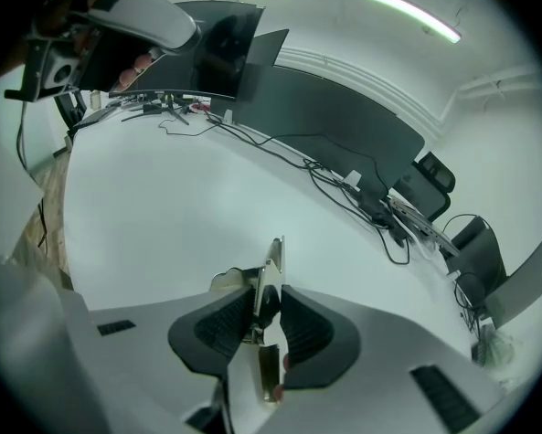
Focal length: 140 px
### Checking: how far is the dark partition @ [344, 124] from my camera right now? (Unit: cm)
About 33.3 cm.

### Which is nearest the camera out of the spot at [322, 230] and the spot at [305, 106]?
The spot at [322, 230].

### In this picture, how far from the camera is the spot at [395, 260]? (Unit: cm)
About 24.2 cm.

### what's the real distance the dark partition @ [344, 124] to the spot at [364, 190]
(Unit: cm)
About 21.2 cm.

